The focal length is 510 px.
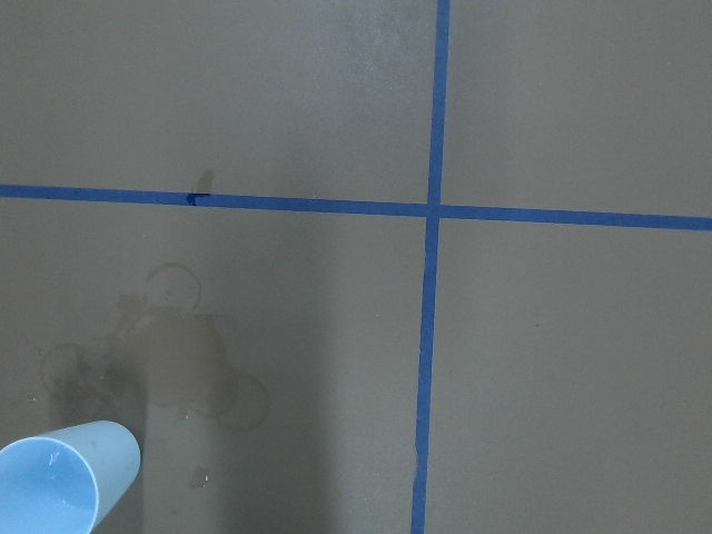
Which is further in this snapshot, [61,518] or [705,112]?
[705,112]

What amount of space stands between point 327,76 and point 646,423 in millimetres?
358

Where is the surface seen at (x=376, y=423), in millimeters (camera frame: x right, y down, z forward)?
(15, 120, 389)

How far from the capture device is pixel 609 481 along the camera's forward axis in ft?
1.252

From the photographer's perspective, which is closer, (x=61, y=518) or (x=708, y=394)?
(x=61, y=518)

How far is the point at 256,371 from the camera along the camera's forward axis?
393 millimetres

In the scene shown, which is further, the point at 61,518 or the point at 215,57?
the point at 215,57

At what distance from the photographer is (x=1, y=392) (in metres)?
0.400

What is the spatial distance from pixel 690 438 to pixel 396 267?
0.831 feet

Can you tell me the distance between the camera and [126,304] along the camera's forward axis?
1.308 feet

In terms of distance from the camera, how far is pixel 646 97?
39.1 centimetres

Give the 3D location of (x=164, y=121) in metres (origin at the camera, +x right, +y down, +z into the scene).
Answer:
(-0.151, -0.113, 0.404)

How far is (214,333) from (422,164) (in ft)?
0.677

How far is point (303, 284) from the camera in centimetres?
39.5

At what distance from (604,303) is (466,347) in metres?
0.109

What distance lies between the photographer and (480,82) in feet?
1.299

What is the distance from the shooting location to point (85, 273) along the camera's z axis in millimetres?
401

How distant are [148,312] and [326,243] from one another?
148mm

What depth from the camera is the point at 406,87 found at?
0.398 m

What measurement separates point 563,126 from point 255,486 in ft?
1.187

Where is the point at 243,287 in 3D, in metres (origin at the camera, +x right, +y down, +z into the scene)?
(-0.087, 0.017, 0.396)
